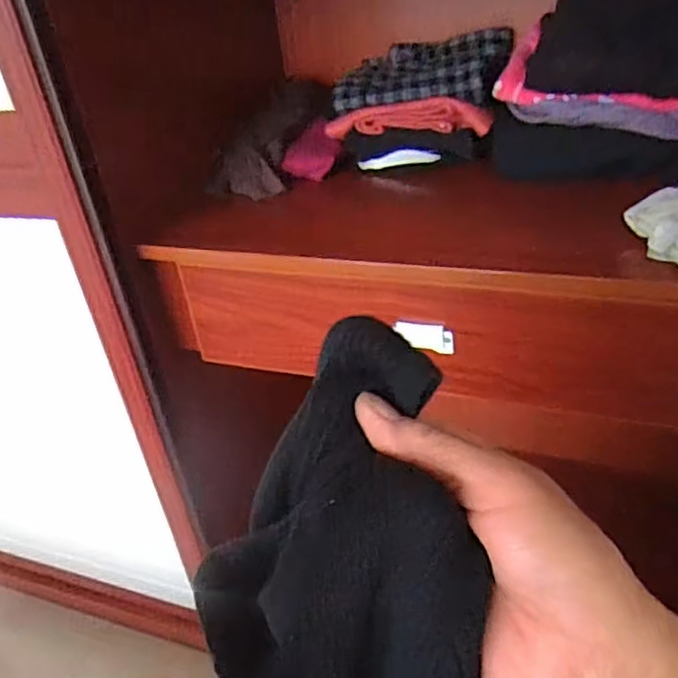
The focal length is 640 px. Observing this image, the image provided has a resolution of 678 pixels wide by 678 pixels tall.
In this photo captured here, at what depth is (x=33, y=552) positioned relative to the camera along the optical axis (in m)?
1.530

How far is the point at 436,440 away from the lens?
223mm

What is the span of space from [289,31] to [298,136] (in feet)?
0.993

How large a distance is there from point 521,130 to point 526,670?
33.01 inches

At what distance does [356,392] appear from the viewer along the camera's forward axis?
237 millimetres

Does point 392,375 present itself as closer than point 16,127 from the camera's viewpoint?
Yes

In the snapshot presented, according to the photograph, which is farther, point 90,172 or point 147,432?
point 147,432

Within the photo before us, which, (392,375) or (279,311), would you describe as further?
(279,311)

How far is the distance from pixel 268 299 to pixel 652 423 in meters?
0.498

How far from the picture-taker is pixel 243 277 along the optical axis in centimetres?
85.3

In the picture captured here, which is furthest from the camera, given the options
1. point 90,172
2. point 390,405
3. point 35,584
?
point 35,584

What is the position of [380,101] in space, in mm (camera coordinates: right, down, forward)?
(61, -355, 956)

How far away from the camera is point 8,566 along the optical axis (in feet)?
4.962

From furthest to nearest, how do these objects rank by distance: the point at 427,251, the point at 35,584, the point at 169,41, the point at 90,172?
the point at 35,584 > the point at 427,251 > the point at 169,41 > the point at 90,172

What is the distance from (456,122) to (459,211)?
130 mm

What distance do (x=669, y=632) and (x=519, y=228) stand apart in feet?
2.667

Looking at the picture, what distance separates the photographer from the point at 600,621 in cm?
19.9

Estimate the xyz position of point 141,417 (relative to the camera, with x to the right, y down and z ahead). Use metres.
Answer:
(-0.276, 0.110, 0.896)

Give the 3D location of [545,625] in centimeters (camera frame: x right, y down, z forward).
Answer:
(6.6, 9.2, 20.6)

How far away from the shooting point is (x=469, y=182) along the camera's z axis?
968mm

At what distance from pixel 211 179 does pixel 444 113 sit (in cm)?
36.0

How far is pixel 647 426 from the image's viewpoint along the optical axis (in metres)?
0.746

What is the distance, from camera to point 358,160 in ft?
3.248
